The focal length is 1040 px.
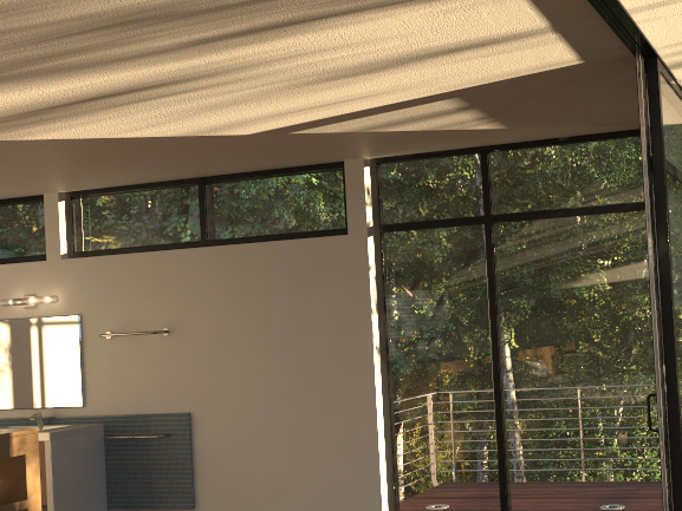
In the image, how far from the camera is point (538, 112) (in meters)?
5.25

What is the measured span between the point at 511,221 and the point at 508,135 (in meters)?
0.83

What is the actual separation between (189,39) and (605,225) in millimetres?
3610

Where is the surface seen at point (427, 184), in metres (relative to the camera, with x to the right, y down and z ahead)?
(0.57, -0.47, 6.91)

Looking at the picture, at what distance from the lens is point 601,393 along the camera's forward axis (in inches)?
249

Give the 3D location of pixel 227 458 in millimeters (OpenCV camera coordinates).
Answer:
(-773, 1406, 7379)

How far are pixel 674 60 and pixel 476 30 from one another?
137cm

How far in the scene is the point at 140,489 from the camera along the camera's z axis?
7.66 meters

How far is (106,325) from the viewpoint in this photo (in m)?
7.87

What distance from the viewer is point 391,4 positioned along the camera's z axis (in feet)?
11.3

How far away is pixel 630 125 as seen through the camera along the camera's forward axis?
5.97 meters

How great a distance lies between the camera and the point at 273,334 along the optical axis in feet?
23.8

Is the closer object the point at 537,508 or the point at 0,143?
the point at 0,143

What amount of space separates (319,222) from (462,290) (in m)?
1.13

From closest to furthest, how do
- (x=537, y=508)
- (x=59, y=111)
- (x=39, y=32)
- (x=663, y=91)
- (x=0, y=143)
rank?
(x=39, y=32) → (x=59, y=111) → (x=0, y=143) → (x=663, y=91) → (x=537, y=508)

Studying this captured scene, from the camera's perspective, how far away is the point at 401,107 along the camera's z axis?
186 inches

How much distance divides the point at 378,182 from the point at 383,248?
0.45 m

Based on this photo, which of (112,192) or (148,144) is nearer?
(148,144)

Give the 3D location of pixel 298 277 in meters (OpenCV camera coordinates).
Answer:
(-0.28, 0.15, 7.19)

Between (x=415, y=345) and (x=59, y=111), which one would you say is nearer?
(x=59, y=111)

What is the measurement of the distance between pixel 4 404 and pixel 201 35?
5486mm

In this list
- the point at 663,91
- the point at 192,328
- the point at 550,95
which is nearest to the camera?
the point at 663,91

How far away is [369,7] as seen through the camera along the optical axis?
3.44m
